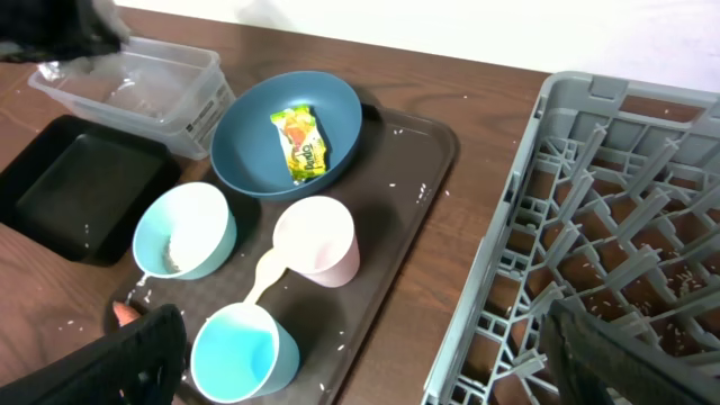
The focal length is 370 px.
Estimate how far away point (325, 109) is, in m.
0.513
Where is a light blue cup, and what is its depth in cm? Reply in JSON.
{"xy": [194, 204], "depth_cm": 46.0}
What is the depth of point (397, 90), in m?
0.525
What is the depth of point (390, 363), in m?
0.348
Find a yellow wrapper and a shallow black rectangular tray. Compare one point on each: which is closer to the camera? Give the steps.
Yellow wrapper: at (300, 140), depth ~ 46.0 cm
Shallow black rectangular tray: at (91, 173), depth ~ 56.5 cm
Compare the depths: 46.0 < 56.5
Answer: yellow wrapper
